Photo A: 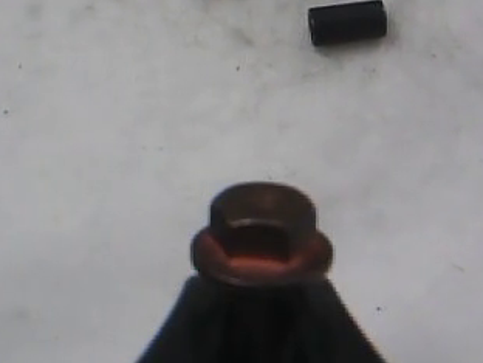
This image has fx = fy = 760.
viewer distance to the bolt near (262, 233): 11 centimetres
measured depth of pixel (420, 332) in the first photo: 33 centimetres
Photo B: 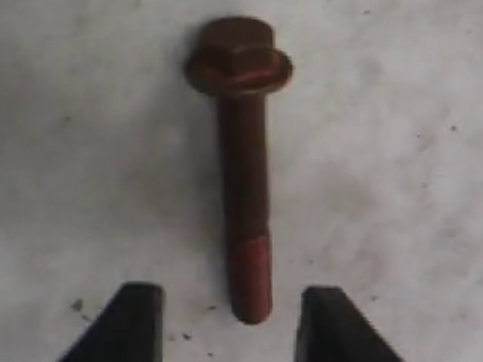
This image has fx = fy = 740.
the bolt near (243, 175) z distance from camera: 15 centimetres
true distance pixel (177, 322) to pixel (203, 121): 5 centimetres
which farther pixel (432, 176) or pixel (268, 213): Pixel (432, 176)
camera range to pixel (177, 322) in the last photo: 17 centimetres
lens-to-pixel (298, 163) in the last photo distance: 17 centimetres
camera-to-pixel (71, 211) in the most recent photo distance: 14 centimetres
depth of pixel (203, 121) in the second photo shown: 15 centimetres
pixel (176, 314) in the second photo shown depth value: 16 centimetres
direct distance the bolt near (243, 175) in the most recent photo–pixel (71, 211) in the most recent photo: 4 centimetres
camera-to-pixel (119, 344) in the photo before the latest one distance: 34 centimetres
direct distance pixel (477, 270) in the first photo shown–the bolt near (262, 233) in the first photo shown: 25 centimetres
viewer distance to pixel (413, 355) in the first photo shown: 33 centimetres
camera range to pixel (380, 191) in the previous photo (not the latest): 34 centimetres
